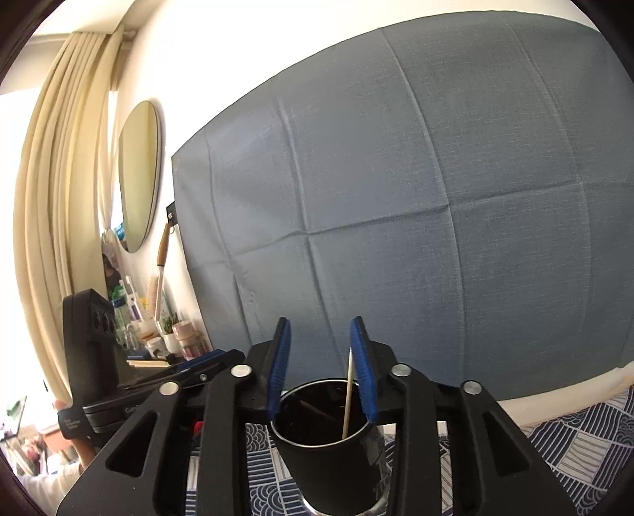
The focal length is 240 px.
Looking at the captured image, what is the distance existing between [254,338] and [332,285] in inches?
8.87

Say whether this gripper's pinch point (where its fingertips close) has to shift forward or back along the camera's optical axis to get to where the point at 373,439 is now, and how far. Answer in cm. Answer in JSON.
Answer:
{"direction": "forward", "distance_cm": 2.9}

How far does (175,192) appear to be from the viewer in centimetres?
54.0

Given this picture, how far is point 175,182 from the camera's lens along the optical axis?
1.760 feet

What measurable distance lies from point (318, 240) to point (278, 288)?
117mm

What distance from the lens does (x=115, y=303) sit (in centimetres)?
70.2

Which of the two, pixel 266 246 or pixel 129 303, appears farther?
pixel 129 303

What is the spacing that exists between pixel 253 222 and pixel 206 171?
7.29 inches

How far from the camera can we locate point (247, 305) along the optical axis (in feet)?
1.528

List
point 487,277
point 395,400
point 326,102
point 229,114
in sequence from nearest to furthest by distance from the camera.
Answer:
point 395,400
point 487,277
point 326,102
point 229,114

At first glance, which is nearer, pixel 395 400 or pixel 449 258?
pixel 395 400

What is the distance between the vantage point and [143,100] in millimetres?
593

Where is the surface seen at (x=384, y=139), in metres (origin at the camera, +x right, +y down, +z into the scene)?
(0.089, -0.164, 0.282)

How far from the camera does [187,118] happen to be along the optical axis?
0.476 meters

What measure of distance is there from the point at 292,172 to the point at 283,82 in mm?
172

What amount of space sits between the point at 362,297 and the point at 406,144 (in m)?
0.218

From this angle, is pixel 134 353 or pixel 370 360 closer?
pixel 370 360

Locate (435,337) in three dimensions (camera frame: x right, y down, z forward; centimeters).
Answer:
(16.3, 10.0, 29.5)

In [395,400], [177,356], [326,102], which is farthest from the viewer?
[177,356]

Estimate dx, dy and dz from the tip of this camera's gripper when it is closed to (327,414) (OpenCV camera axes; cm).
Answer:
(1.2, 13.1, 10.6)

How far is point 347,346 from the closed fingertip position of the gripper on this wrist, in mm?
262

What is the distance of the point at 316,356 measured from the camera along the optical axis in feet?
1.325

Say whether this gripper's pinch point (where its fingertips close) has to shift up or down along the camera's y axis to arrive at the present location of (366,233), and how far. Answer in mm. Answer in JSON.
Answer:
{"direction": "up", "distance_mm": 77}

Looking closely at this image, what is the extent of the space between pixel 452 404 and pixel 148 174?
2.761 ft

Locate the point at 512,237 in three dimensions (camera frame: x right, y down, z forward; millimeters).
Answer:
(238, -33, 222)

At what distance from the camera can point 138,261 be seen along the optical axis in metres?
0.751

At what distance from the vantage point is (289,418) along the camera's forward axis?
215mm
